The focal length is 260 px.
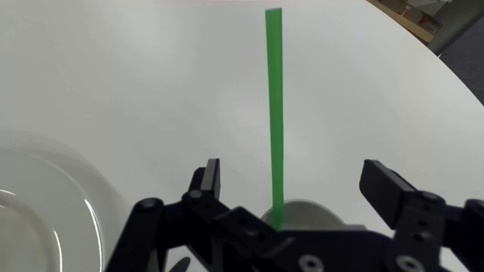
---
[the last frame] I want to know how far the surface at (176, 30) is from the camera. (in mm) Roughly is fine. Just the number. 438
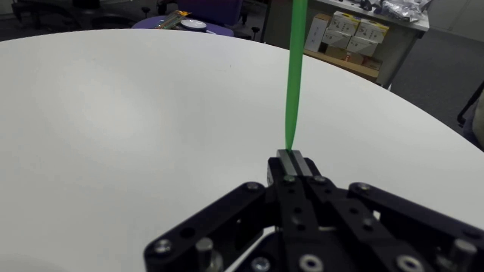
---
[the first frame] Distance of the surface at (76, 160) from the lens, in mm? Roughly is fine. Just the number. 278
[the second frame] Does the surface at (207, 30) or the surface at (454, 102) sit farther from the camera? surface at (454, 102)
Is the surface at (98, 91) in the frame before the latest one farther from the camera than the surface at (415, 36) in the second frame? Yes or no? No
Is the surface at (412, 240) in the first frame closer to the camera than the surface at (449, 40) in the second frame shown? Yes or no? Yes
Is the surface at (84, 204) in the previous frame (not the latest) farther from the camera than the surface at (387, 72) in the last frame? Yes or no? No
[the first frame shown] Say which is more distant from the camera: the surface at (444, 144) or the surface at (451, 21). surface at (451, 21)
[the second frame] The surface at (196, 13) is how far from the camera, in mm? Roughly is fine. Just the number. 1581
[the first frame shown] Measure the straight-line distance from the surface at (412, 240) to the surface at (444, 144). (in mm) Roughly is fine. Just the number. 494
